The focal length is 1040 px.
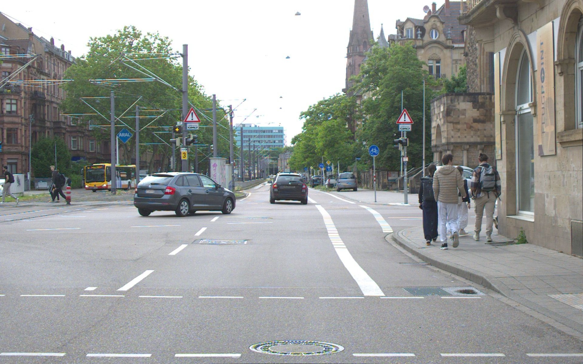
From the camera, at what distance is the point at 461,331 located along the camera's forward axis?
964 cm

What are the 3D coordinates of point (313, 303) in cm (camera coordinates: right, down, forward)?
(27, 142, 1191)

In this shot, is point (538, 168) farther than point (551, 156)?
Yes

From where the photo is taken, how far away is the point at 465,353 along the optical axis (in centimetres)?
852

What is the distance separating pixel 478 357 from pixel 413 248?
1313 centimetres

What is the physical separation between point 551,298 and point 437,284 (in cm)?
211

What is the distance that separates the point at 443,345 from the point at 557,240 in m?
9.33

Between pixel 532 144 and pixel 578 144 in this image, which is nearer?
pixel 578 144

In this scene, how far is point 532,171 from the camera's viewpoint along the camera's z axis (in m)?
21.0

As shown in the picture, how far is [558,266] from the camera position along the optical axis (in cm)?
1524

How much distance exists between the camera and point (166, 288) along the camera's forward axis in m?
13.4

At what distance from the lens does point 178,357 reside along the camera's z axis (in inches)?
322

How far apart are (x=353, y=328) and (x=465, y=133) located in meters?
63.2

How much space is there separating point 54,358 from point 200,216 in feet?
79.7

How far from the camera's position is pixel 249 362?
26.2 feet

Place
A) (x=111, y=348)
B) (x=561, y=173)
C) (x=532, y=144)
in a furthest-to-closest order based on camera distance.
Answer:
(x=532, y=144)
(x=561, y=173)
(x=111, y=348)

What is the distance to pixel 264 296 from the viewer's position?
40.7ft

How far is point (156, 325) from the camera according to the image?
32.8 ft

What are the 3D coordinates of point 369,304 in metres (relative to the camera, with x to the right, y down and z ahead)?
(0.91, 1.43, 11.87)

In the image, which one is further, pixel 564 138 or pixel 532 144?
pixel 532 144

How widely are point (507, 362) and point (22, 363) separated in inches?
147

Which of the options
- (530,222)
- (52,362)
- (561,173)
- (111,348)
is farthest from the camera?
(530,222)

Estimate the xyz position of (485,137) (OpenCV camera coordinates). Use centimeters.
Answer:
(1352, -282, 7192)
